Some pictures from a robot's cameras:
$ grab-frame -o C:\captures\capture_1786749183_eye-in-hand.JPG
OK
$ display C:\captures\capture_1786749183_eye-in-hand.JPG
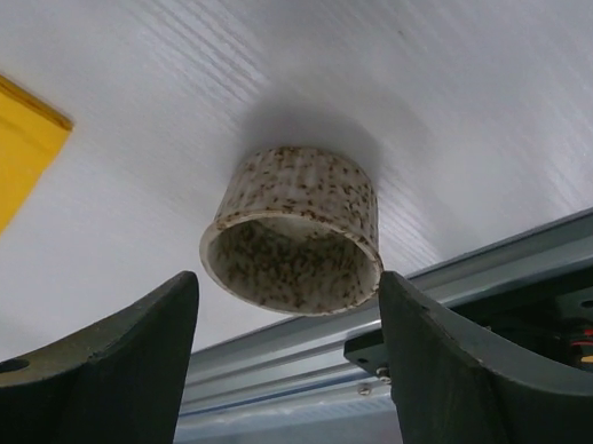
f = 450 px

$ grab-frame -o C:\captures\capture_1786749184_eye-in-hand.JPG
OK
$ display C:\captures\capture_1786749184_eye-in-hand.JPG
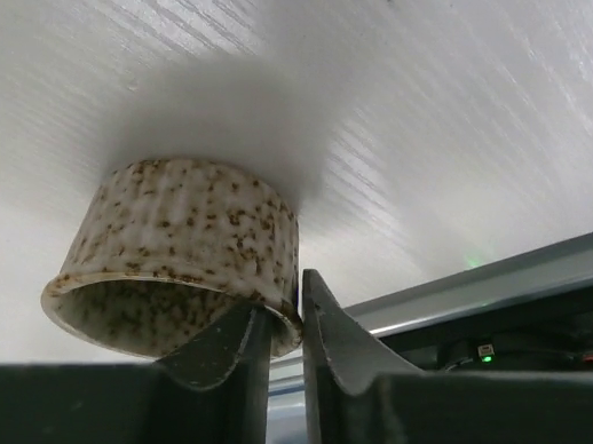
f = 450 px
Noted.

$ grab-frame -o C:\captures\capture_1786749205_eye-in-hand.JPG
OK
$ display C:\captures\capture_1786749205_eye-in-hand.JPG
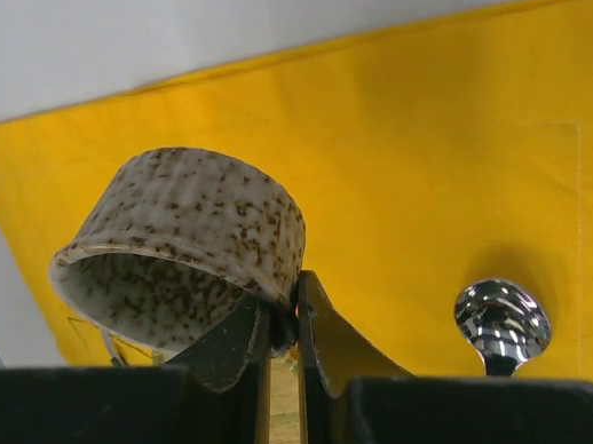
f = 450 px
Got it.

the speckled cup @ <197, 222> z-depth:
11 cm
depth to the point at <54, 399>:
3 cm
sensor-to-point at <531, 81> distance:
16 cm
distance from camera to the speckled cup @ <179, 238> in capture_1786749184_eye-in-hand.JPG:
11 cm
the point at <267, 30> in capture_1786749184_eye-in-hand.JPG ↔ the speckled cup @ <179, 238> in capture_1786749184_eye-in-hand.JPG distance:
5 cm
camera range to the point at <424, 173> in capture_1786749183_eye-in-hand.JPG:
18 cm
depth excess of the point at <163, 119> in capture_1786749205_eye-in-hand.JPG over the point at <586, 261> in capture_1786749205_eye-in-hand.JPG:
8 cm
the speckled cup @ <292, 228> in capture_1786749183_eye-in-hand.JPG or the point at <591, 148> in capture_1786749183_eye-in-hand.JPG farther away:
the speckled cup @ <292, 228> in capture_1786749183_eye-in-hand.JPG
